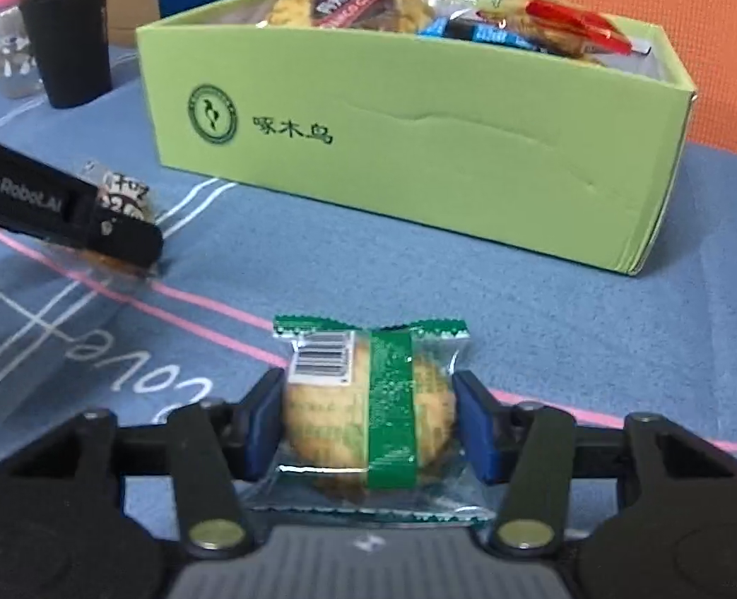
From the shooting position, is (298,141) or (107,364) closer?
(107,364)

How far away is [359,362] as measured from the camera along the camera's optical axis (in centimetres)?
13.8

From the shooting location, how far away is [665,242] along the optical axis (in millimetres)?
238

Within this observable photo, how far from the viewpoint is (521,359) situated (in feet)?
0.613

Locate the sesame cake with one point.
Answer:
(128,197)

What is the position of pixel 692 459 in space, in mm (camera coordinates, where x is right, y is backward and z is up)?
(55, -75, -29)

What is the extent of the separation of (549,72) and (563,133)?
26 millimetres

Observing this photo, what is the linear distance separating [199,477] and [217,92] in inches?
9.06

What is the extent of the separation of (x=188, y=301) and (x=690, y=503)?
196 mm

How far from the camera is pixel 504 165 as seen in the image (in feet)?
0.694

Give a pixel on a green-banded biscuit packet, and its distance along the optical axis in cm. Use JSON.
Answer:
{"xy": [369, 405], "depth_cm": 12.9}

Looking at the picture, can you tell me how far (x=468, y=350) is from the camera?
0.626 ft

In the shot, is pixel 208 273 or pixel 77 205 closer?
pixel 77 205

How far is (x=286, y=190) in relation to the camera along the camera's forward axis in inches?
10.71

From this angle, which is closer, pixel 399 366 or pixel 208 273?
pixel 399 366

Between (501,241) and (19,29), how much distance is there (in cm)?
50.6

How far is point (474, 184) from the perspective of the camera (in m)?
0.223

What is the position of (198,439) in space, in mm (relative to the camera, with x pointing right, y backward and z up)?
(-28, -82, -24)

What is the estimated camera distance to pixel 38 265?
0.754ft
